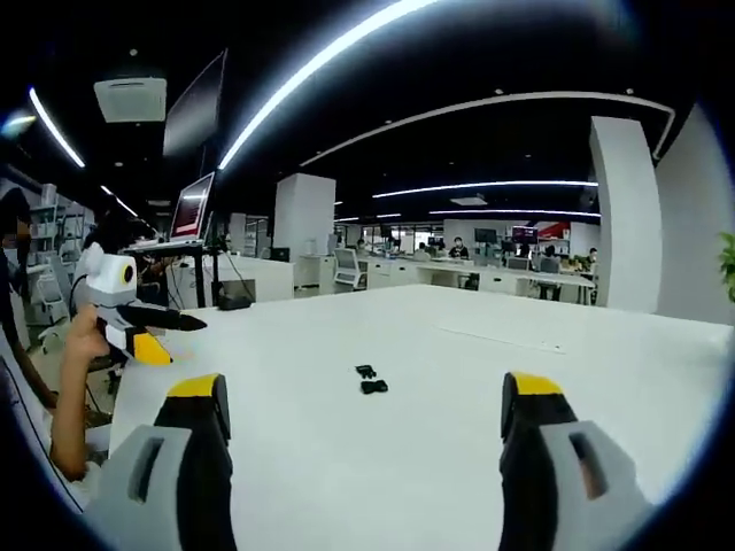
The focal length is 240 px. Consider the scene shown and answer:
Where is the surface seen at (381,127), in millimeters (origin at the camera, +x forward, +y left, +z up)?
(3013, -215, 2093)

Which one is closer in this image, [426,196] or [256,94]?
[256,94]

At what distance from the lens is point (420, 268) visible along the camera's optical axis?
9.589 feet

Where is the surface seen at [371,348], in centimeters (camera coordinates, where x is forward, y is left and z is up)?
(41.6, -0.8, -13.2)

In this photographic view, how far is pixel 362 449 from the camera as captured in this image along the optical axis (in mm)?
173

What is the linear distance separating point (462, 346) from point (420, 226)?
4859 mm

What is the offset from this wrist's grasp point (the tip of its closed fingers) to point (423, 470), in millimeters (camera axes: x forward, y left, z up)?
(17, -35, -104)

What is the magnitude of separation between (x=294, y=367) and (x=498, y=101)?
3.06 metres

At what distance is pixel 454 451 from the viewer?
0.538ft

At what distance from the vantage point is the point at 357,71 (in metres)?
1.89

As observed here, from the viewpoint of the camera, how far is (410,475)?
5.46 inches

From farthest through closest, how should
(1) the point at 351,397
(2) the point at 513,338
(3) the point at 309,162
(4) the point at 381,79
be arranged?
(3) the point at 309,162 > (4) the point at 381,79 > (2) the point at 513,338 > (1) the point at 351,397

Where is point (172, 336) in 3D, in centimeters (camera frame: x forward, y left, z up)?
(34.1, 37.1, -12.0)

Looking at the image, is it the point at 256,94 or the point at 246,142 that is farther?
the point at 246,142

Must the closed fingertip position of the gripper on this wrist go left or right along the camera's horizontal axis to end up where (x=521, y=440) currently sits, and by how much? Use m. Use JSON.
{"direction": "right", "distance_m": 0.042}

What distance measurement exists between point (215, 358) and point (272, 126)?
3.78 m

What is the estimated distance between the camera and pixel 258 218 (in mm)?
5115

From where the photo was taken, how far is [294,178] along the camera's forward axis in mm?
4684

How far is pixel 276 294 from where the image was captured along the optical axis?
2100mm

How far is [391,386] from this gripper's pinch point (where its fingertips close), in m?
0.19

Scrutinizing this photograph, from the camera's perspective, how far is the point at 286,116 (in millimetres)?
2757

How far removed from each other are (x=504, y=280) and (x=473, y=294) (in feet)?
4.66

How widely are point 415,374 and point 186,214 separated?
96.5 cm

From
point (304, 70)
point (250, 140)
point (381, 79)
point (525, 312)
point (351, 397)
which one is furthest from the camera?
point (250, 140)

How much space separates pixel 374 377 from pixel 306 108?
336.1 centimetres

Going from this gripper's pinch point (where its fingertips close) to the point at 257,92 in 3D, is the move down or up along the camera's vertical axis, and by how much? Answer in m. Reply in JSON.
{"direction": "up", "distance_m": 2.239}

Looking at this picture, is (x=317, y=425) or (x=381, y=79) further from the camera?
(x=381, y=79)
